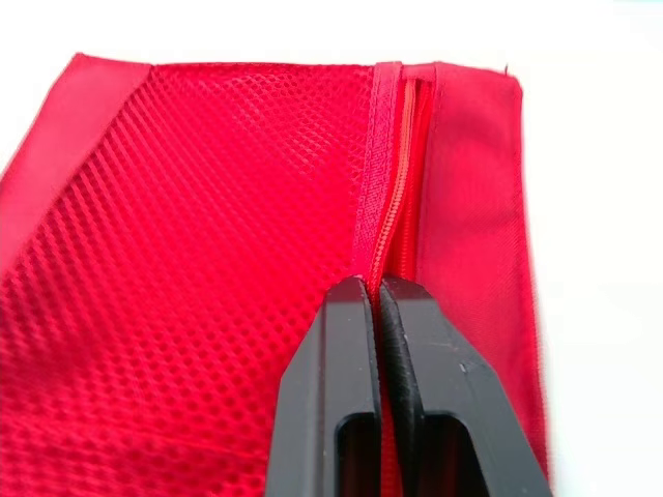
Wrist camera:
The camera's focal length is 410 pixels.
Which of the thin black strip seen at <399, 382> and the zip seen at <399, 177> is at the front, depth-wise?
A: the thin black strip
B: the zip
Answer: A
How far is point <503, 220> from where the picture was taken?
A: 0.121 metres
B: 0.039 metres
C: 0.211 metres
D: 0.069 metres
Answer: A
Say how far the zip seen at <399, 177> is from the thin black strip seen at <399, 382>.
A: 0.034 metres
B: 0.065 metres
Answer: B
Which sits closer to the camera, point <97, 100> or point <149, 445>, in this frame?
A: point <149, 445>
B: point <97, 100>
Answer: A
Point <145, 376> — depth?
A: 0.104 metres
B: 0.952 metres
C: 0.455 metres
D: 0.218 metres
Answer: A
